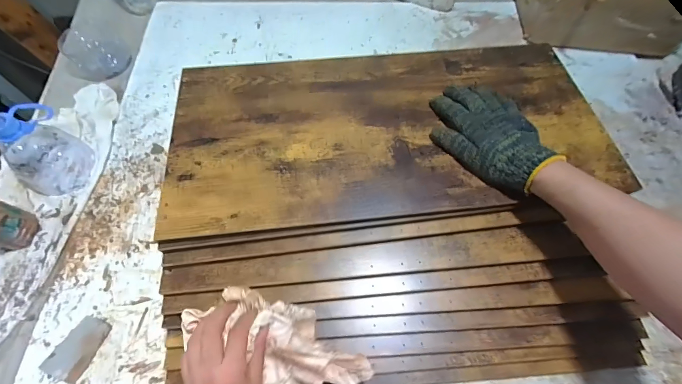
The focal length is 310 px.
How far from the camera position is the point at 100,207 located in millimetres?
494

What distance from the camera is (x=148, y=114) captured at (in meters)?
0.58

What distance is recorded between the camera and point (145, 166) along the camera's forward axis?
53.1cm

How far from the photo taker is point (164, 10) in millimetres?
717

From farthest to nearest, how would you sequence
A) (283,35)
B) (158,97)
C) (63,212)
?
(283,35) > (158,97) > (63,212)

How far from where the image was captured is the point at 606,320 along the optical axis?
0.38 m

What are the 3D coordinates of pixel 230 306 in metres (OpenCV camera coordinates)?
(-0.123, 0.127, 0.344)

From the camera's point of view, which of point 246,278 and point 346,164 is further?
point 346,164

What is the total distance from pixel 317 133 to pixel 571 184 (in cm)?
30.0

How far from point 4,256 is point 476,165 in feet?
2.22

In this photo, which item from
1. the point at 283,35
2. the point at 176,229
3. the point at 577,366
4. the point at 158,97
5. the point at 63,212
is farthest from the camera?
the point at 283,35

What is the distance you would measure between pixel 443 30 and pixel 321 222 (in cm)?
60.1

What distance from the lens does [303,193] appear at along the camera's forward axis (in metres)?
0.38

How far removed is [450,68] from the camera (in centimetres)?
48.4

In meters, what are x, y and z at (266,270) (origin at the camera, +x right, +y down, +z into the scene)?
(-0.089, 0.093, 0.367)

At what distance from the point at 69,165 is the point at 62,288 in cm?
21.9

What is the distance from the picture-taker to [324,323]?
37.5cm

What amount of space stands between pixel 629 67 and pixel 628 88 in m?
0.07

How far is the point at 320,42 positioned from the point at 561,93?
469 millimetres

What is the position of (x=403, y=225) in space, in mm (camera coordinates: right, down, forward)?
(76, 40, 379)

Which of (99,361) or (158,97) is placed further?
(158,97)

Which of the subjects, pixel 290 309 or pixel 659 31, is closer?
pixel 290 309

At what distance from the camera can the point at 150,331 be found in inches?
16.18
